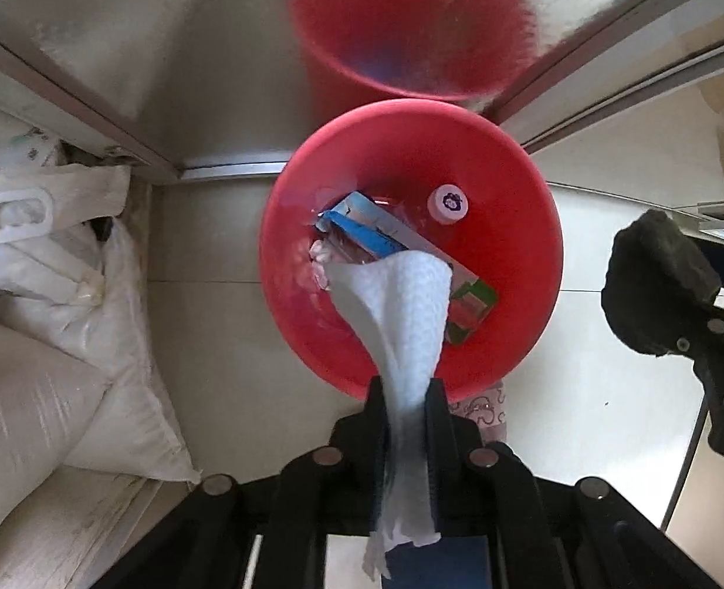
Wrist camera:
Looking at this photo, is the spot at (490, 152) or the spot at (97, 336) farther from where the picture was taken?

The spot at (97, 336)

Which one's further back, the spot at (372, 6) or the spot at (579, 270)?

The spot at (579, 270)

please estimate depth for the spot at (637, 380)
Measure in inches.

20.9 in

